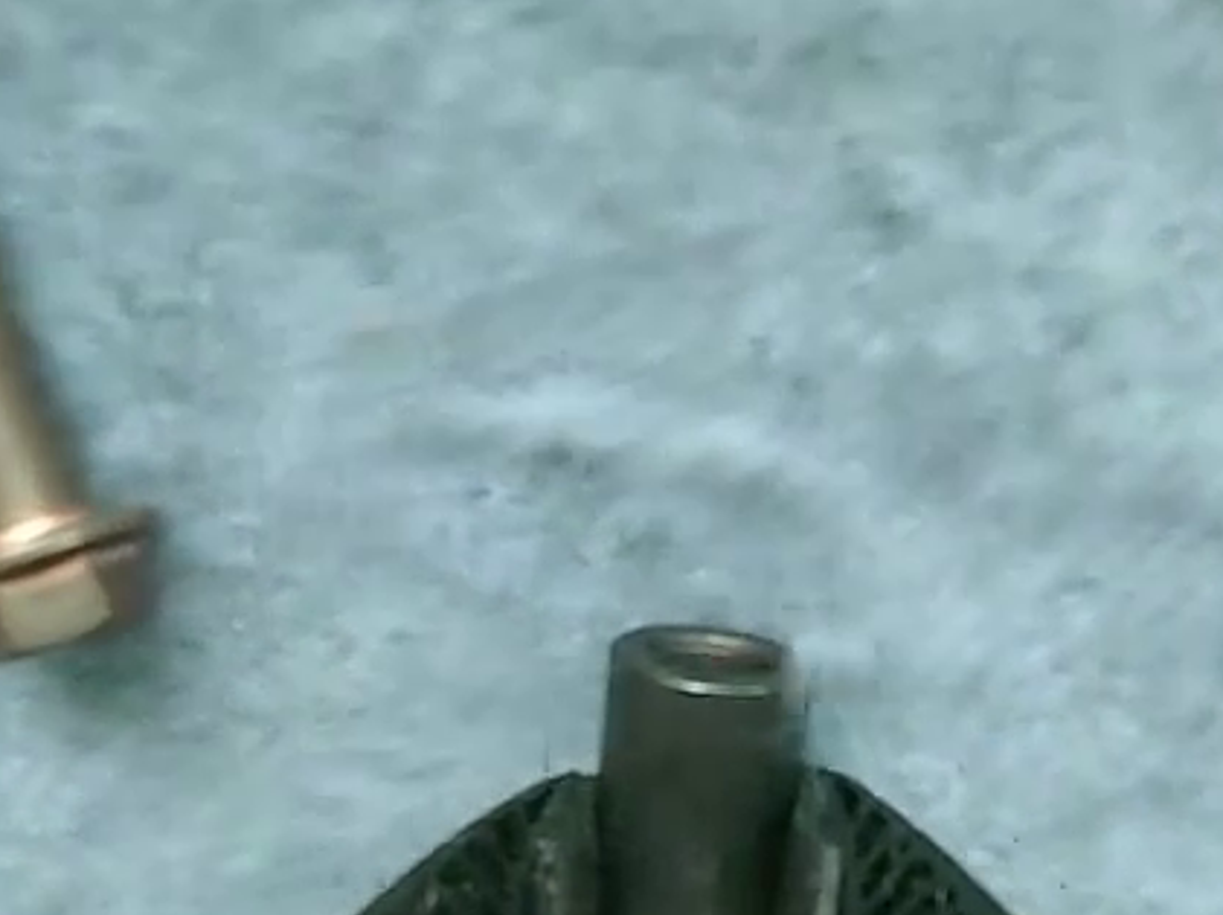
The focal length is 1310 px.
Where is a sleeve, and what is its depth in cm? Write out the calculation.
Position in the image: (698, 742)
Opposite edges: (541, 838), (840, 838)
Size in the image = 840 - 541 = 299 px
Physical size ≈ 2.5 cm
Depth = focal length × physical size / size in the image = 1310 × 2.5 / 299 = 11.0 cm
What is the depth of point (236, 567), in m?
0.123
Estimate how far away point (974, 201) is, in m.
0.109
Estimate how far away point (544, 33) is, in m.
0.108
